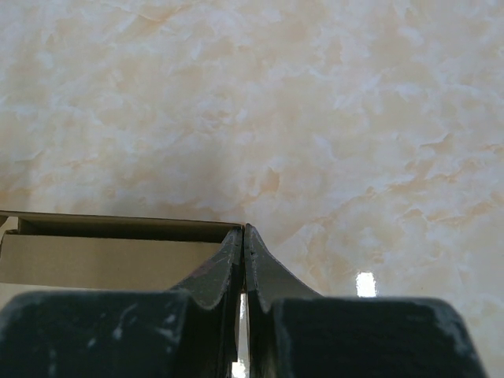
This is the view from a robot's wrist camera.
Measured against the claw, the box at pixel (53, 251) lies left.
